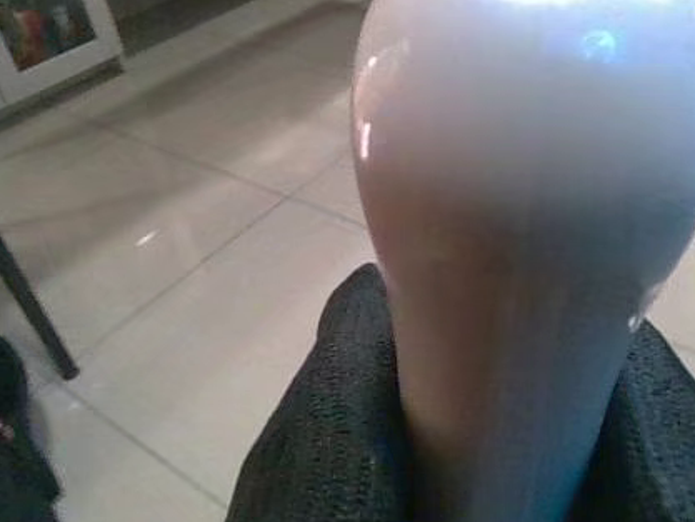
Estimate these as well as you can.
Q1. Of the spot at pixel (89, 494) and the broom handle @ (547, 184), is the latter farther from the camera? (Y/N)
A1. N

Q2. Would you say the spot at pixel (474, 437) or the spot at pixel (164, 286) is farther from the camera?
A2. the spot at pixel (164, 286)

Q3. Please tell me the depth of the spot at pixel (635, 367) as seen from the camera. I need it in m.
A3. 0.067 m

